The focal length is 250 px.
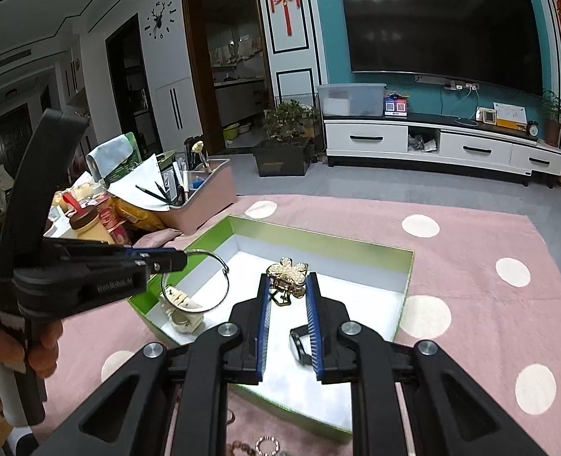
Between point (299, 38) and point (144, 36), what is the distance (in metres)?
2.045

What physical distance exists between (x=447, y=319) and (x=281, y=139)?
73.20 inches

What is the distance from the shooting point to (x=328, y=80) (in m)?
1.762

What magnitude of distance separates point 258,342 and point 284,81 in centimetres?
221.9

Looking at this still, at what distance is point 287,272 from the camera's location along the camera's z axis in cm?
13.8

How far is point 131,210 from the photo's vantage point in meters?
0.453

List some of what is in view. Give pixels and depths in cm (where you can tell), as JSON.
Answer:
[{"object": "gold pearl hair clip", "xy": [288, 274], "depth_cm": 13.6}, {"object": "small ring", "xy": [267, 448]}]

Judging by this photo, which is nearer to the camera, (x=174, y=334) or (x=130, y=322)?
(x=174, y=334)

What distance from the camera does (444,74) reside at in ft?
4.245

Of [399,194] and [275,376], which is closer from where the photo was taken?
[275,376]

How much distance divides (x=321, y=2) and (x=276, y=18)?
41.1 centimetres

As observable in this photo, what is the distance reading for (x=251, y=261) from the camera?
397 millimetres

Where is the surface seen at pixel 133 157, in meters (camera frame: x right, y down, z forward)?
(-0.428, -0.197, 0.617)

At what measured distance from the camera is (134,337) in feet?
0.947

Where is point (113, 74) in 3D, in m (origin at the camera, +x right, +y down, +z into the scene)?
(-2.555, -2.247, 2.623)

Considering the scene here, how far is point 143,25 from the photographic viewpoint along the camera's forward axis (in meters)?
1.958

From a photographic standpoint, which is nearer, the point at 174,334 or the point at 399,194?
the point at 174,334

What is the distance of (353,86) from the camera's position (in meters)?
1.451
